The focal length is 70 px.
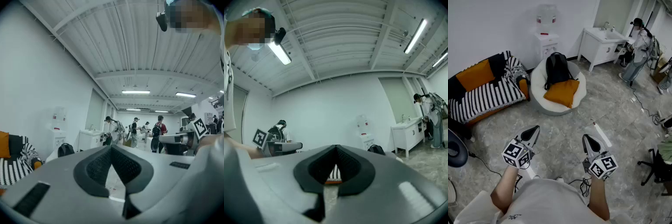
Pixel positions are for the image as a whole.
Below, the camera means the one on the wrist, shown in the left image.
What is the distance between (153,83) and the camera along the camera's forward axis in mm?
2302

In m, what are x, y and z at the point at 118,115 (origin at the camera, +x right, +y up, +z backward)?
(0.534, -0.240, -5.521)

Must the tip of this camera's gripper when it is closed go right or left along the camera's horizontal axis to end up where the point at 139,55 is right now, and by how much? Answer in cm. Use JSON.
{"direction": "right", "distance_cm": 71.7}

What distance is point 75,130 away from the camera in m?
1.748

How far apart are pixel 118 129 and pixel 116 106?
9.649 feet

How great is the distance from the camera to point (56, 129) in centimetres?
99.9

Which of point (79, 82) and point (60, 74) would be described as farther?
point (79, 82)

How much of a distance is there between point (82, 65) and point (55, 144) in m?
2.107

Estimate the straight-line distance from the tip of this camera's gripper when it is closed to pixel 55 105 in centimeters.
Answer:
162.2

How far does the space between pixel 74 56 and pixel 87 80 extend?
89.8cm

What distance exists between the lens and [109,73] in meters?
2.058

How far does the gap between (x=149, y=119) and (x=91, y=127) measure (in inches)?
168.11

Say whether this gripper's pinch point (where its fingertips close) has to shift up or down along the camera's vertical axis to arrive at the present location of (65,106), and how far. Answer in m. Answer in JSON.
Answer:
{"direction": "up", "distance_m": 0.173}

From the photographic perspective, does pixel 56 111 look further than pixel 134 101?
No

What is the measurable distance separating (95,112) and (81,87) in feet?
4.744

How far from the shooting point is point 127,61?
1562mm

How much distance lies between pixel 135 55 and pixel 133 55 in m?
0.112

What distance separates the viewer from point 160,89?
2591 millimetres

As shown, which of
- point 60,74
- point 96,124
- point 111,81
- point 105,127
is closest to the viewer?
point 60,74

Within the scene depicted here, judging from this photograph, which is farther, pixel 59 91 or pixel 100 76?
pixel 100 76

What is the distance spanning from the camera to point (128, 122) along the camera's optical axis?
524.4 centimetres

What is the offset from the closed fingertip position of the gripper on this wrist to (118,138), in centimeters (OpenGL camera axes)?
(21.8, -88.1, -207.2)

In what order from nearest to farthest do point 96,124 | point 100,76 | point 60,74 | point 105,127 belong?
point 60,74, point 100,76, point 96,124, point 105,127

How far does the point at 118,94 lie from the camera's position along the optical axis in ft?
12.377

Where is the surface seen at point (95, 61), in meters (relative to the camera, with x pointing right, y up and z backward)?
(-0.505, 1.537, -1.683)

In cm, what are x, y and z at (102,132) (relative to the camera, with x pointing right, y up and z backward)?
(-37.4, -80.0, -255.8)

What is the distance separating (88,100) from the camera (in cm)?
229.0
